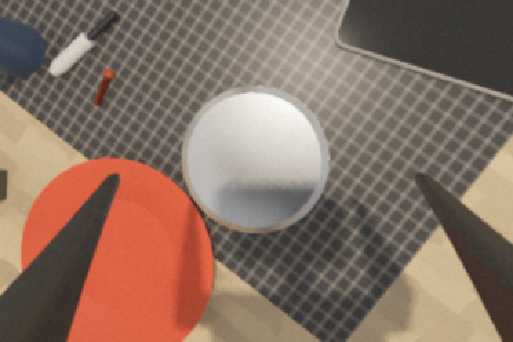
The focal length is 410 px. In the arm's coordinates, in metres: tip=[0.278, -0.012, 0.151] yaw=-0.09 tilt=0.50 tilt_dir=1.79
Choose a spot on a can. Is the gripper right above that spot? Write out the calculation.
Can: pixel (255, 159)
Where the gripper would land: (279, 155)
Error right in the image ≈ -0.011 m
Error up in the image ≈ -0.002 m
Image right, in the arm's axes = (cos(yaw), sin(yaw)) = (cos(-0.09), sin(-0.09)) = (0.996, -0.090)
Image up, in the arm's axes = (-sin(yaw), cos(yaw)) = (0.090, 0.996)
Move = error right × image right + error up × image up = -0.011 × (0.996, -0.090) + (-0.002) × (0.090, 0.996) = (-0.011, -0.001) m
Goal = tip + move = (0.278, -0.012) + (-0.011, -0.001) = (0.267, -0.013) m
Distance to move = √((-0.011)² + (-0.001)²) = 0.011 m
Lined up (within 0.02 m)? 0.011 < 0.02, so yes
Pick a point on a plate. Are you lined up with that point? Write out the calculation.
Plate: pixel (131, 261)
Where the gripper would land: (279, 155)
Error right in the image ≈ -0.123 m
Error up in the image ≈ -0.096 m
Image right, in the arm's axes = (cos(yaw), sin(yaw)) = (cos(-0.09), sin(-0.09)) = (0.996, -0.090)
Image up, in the arm's axes = (-sin(yaw), cos(yaw)) = (0.090, 0.996)
Move = error right × image right + error up × image up = -0.123 × (0.996, -0.090) + (-0.096) × (0.090, 0.996) = (-0.131, -0.085) m
Goal = tip + move = (0.278, -0.012) + (-0.131, -0.085) = (0.147, -0.097) m
Distance to move = √((-0.131)² + (-0.085)²) = 0.156 m
Lined up (within 0.02 m)? 0.156 ≥ 0.02, so no
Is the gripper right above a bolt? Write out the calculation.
Bolt: pixel (104, 86)
Where the gripper would land: (279, 155)
Error right in the image ≈ -0.143 m
Error up in the image ≈ 0.043 m
Image right, in the arm's axes = (cos(yaw), sin(yaw)) = (cos(-0.09), sin(-0.09)) = (0.996, -0.090)
Image up, in the arm's axes = (-sin(yaw), cos(yaw)) = (0.090, 0.996)
Move = error right × image right + error up × image up = -0.143 × (0.996, -0.090) + 0.043 × (0.090, 0.996) = (-0.139, 0.056) m
Goal = tip + move = (0.278, -0.012) + (-0.139, 0.056) = (0.139, 0.044) m
Distance to move = √((-0.139)² + 0.056²) = 0.150 m
Lined up (within 0.02 m)? 0.150 ≥ 0.02, so no
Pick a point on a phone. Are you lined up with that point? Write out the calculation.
Phone: pixel (459, 28)
Where the gripper would land: (279, 155)
Error right in the image ≈ 0.115 m
Error up in the image ≈ 0.077 m
Image right, in the arm's axes = (cos(yaw), sin(yaw)) = (cos(-0.09), sin(-0.09)) = (0.996, -0.090)
Image up, in the arm's axes = (-sin(yaw), cos(yaw)) = (0.090, 0.996)
Move = error right × image right + error up × image up = 0.115 × (0.996, -0.090) + 0.077 × (0.090, 0.996) = (0.121, 0.066) m
Goal = tip + move = (0.278, -0.012) + (0.121, 0.066) = (0.399, 0.054) m
Distance to move = √(0.121² + 0.066²) = 0.138 m
Lined up (within 0.02 m)? 0.138 ≥ 0.02, so no
